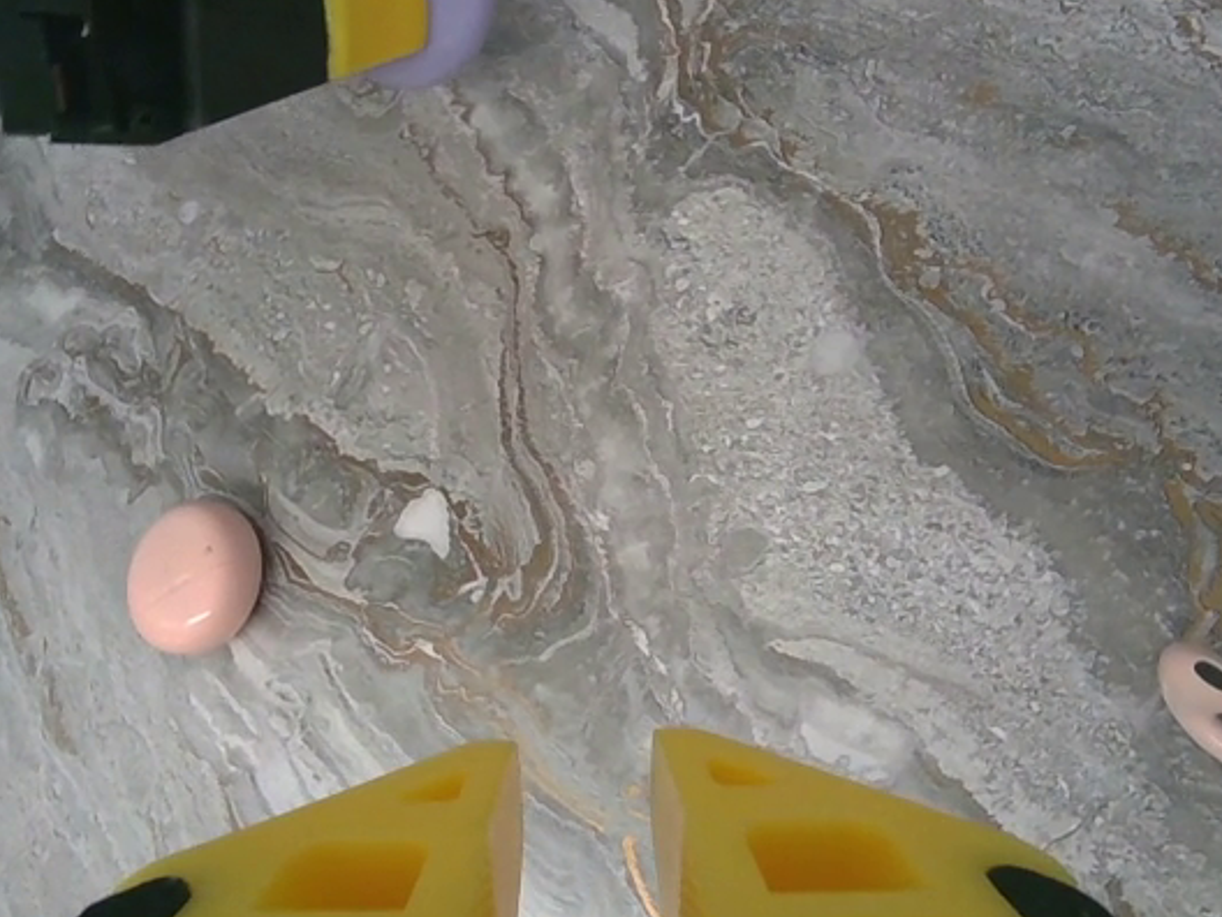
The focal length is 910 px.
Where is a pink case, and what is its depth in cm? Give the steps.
Position in the image: (195, 573)
Edge pixels: (195, 501), (195, 654)
Apparent size = 654 - 501 = 153 px
Actual size ≈ 4.8 cm
Distance from the camera = focal length × actual size / apparent size = 910 × 4.8 / 153 = 28.5 cm
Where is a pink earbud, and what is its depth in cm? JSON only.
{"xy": [1200, 707], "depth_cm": 17.1}
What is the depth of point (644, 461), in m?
0.24
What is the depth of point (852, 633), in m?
0.21
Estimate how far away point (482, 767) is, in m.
0.08
